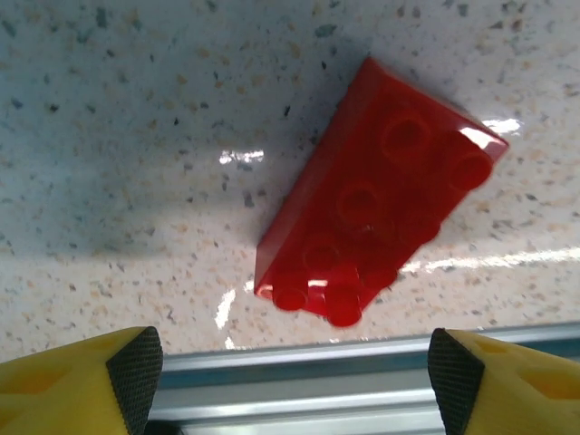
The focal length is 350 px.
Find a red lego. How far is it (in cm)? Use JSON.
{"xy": [400, 158], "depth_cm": 6.9}
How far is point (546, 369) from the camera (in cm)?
6.9
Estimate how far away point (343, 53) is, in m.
0.079
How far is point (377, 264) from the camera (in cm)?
8.9
